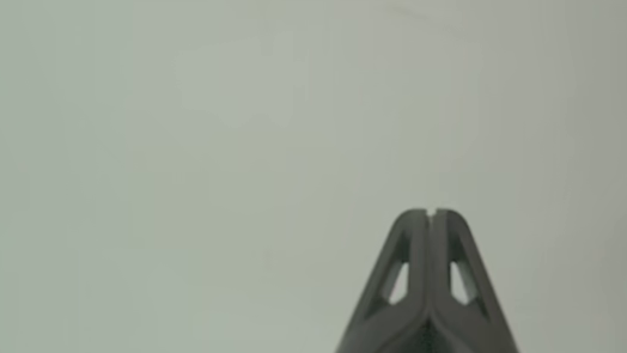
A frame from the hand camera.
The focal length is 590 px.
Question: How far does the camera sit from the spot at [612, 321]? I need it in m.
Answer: 0.651 meters or so.

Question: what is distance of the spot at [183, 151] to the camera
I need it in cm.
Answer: Maybe 62.8 centimeters.

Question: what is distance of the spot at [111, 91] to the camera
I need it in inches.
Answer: Roughly 24.0 inches from the viewpoint.

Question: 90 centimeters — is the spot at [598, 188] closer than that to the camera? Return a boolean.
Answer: True

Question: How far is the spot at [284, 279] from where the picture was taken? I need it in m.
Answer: Close to 0.682 meters.

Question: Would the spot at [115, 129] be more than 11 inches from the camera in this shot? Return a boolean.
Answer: True

